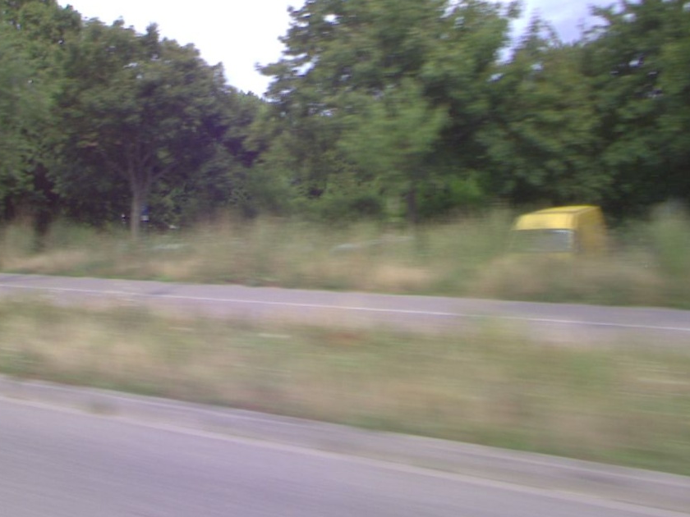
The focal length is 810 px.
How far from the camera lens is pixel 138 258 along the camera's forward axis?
50.7 feet

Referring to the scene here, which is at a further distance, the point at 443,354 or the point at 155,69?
the point at 155,69

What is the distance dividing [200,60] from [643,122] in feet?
55.8

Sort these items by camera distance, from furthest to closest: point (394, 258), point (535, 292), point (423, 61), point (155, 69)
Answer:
1. point (155, 69)
2. point (423, 61)
3. point (394, 258)
4. point (535, 292)

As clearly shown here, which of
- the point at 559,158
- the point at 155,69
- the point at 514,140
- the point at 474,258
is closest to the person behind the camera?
the point at 474,258

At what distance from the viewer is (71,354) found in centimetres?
687

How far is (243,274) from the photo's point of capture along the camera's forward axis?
43.9 ft

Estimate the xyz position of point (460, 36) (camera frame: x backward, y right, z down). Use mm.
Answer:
(-26280, 3623, -6866)

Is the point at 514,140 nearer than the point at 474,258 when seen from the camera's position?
No

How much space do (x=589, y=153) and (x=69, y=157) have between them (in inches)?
830

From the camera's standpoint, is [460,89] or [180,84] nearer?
[460,89]

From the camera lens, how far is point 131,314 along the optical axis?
9012mm

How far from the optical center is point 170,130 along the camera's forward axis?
30528 mm

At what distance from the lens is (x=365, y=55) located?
24.7 m

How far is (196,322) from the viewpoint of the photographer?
839cm

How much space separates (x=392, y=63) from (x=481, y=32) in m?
2.98

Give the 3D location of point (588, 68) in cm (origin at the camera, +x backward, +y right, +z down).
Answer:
(-3152, 898, -688)

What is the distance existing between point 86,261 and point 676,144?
19.0 meters

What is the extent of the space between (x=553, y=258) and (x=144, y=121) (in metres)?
26.4

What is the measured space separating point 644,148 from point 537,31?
5.42m

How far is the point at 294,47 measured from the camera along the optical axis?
92.1 feet

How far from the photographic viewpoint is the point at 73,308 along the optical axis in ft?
30.9

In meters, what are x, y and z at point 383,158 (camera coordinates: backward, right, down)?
(-16.35, 0.73, -1.93)
